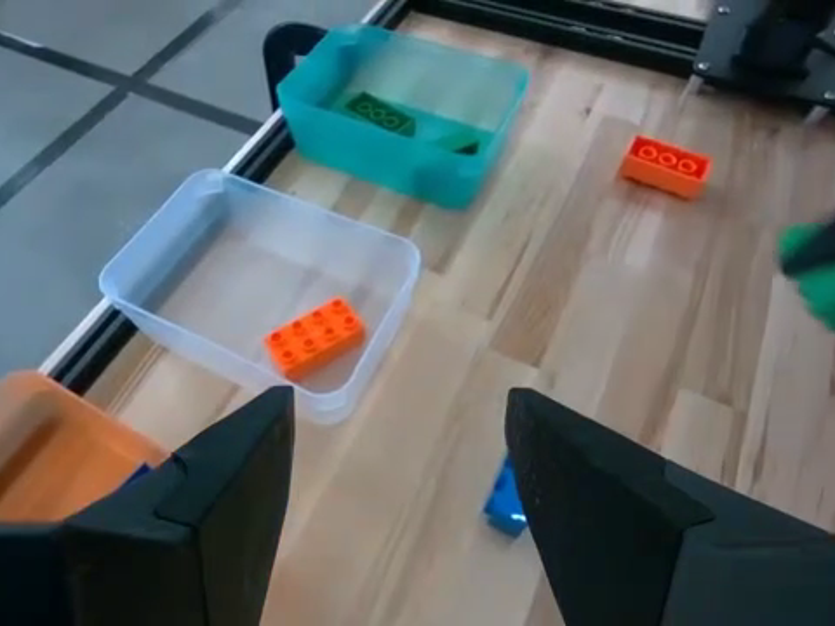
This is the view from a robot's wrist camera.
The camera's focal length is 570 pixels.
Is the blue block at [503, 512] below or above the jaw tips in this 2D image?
below
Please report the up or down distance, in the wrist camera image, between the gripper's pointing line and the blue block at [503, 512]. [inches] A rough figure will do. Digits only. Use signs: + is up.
-6
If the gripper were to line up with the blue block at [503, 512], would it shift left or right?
right
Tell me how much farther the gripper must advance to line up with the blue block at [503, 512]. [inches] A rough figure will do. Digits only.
6
